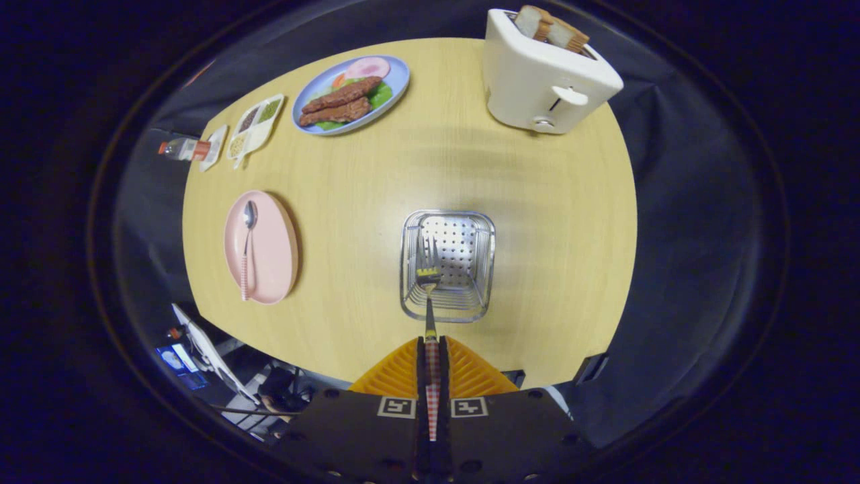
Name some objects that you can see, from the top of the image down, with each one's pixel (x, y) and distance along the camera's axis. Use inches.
1. green lettuce leaf: [382, 93], 9.4 in
2. cooked meat: [354, 110], 8.7 in
3. pink plate: [273, 258], 11.4 in

